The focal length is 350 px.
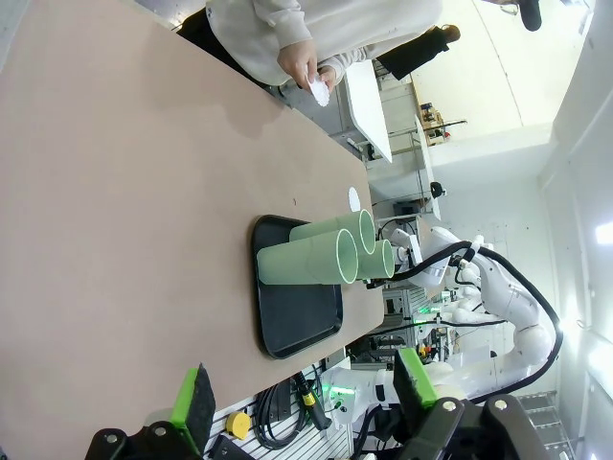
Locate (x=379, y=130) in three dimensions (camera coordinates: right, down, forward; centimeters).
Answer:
(36.7, -52.6, 168.3)

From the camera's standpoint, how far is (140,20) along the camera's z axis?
1.306 ft

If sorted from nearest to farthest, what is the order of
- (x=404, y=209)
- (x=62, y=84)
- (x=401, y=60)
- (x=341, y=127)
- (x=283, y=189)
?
1. (x=62, y=84)
2. (x=283, y=189)
3. (x=341, y=127)
4. (x=401, y=60)
5. (x=404, y=209)

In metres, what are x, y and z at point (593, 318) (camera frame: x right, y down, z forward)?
(3.134, 0.921, 2.795)

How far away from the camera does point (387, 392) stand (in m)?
1.00

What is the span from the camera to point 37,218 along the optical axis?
0.27 meters

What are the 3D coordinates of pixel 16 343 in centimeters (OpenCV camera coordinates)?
(-27.5, 10.3, 23.3)

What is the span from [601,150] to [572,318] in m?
2.59

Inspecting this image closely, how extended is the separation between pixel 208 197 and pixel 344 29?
21.10 inches

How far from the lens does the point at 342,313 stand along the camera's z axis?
0.86 meters

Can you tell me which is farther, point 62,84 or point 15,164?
point 62,84

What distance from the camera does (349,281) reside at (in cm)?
54.4

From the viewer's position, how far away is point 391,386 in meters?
0.99

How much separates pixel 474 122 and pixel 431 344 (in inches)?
127.93

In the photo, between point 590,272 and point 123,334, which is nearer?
point 123,334

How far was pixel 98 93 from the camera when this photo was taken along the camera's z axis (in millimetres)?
343

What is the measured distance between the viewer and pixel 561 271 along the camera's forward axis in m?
3.92

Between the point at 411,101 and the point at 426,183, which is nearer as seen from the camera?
the point at 426,183

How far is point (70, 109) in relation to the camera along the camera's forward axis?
310 mm

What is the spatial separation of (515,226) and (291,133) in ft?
16.63

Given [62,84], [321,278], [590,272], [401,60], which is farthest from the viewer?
[401,60]

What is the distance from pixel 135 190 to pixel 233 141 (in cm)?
23.0

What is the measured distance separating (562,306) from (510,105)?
300.2cm
